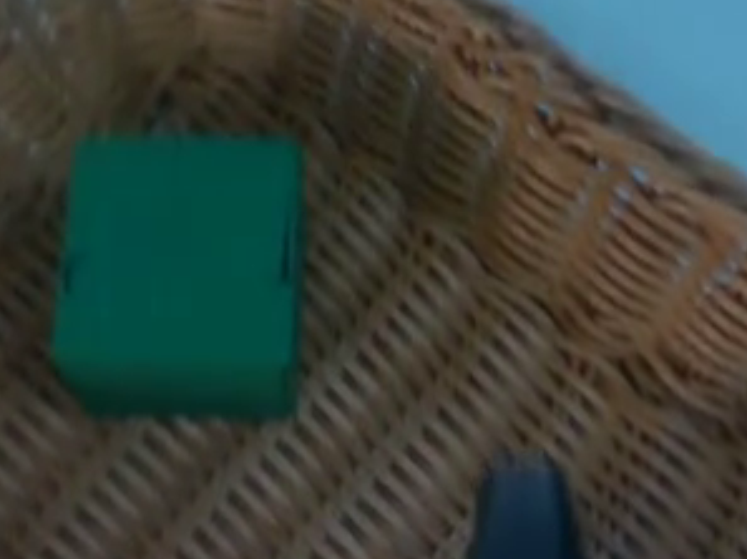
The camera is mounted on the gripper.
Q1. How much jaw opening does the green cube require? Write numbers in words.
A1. Two inches.

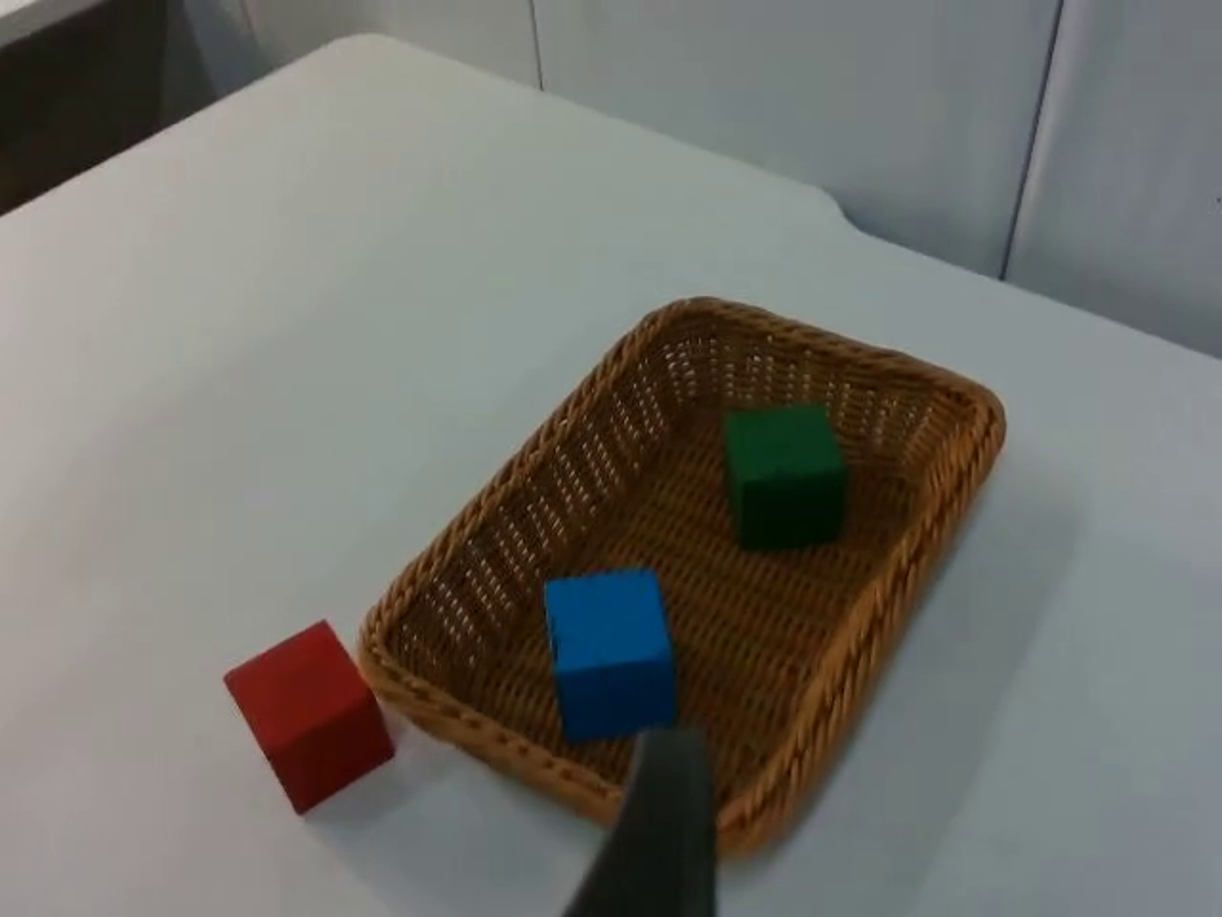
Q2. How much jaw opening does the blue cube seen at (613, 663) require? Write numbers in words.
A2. Two inches.

